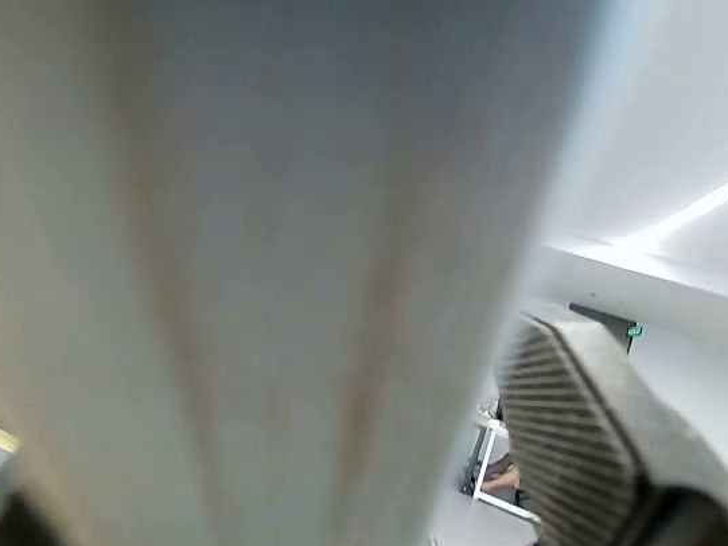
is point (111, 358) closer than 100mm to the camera Yes.
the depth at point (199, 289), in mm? 63mm or so.
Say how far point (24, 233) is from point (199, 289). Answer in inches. About 1.1in apart.
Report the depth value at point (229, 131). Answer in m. 0.063m, roughly.
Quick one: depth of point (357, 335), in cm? Around 6.7cm.
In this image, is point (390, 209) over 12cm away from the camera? No.
